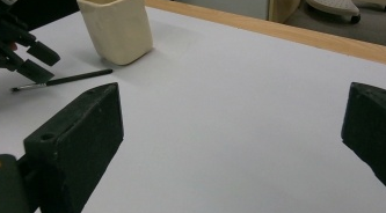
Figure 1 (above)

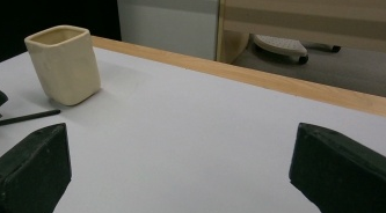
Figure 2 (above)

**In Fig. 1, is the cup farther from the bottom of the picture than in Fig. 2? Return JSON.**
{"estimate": "yes"}

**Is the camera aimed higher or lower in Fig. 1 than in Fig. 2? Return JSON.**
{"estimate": "lower"}

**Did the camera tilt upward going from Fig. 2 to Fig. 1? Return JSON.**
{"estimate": "no"}

